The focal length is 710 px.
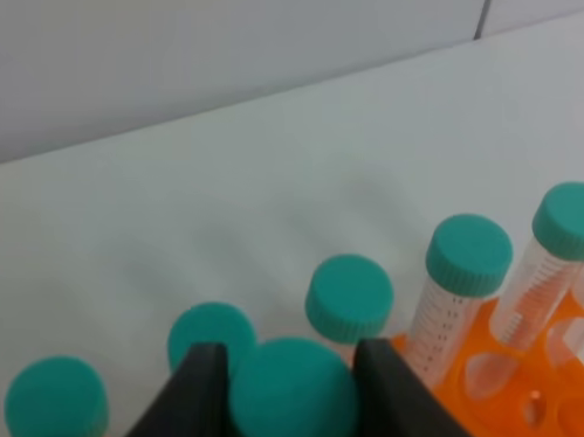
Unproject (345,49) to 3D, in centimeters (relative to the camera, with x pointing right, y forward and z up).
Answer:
(3.2, 42.2, 10.0)

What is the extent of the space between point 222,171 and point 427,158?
109 mm

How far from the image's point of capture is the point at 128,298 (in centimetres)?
30.5

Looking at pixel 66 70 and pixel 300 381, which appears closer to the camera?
pixel 300 381

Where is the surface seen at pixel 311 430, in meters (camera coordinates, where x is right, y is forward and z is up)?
(0.003, 0.102, -0.030)

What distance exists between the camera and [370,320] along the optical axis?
172mm

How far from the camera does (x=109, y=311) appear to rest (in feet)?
0.983

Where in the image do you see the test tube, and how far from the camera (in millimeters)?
(294, 408), 104 millimeters

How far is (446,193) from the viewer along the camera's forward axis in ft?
1.191

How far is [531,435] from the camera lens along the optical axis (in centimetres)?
23.8

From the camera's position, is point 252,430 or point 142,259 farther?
point 142,259

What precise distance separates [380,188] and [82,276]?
152 mm

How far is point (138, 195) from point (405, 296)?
5.45 inches

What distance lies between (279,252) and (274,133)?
8.7 centimetres

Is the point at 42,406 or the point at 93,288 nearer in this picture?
the point at 42,406

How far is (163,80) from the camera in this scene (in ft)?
1.240

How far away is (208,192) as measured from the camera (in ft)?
1.162

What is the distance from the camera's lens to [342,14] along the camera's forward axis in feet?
1.319
